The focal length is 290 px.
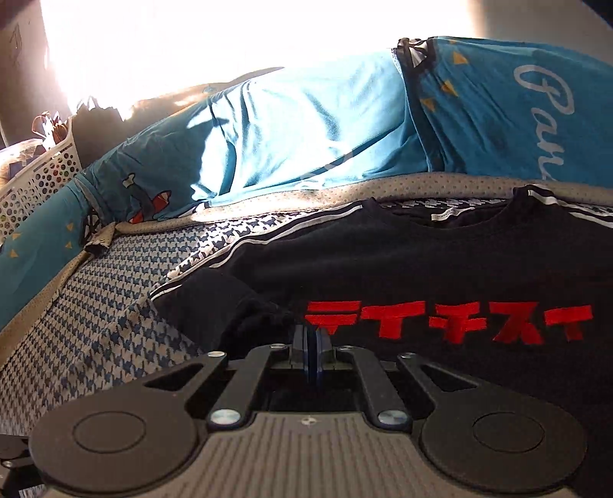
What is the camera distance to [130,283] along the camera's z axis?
1.134ft

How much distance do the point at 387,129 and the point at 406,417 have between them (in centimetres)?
31.0

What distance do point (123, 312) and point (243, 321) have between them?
224 millimetres

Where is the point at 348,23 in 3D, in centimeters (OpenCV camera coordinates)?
(5.7, -33.6, 28.6)

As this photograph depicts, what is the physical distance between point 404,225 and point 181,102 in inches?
18.71

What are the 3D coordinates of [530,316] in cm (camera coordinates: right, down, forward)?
(14.9, 3.4, 14.7)

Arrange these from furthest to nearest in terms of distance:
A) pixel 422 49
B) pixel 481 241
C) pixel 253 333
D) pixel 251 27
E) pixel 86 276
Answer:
pixel 86 276, pixel 251 27, pixel 422 49, pixel 481 241, pixel 253 333

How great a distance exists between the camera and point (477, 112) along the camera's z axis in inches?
9.45

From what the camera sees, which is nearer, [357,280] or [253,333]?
[253,333]

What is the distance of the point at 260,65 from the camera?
366 millimetres

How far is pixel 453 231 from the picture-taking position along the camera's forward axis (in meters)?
0.219

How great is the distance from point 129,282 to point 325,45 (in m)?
0.439

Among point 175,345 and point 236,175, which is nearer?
point 175,345

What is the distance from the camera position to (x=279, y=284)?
24.6cm

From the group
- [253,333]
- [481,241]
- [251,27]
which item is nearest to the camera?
[253,333]

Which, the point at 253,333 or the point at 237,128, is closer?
the point at 253,333

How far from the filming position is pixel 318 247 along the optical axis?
0.864 feet

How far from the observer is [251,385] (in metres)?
0.070

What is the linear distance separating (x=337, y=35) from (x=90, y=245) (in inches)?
22.42

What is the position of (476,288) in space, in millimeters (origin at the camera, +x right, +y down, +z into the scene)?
(119, 15, 177)

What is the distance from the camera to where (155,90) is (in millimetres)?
438

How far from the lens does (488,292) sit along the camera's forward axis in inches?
6.71

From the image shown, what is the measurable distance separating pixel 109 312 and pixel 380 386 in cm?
37.9
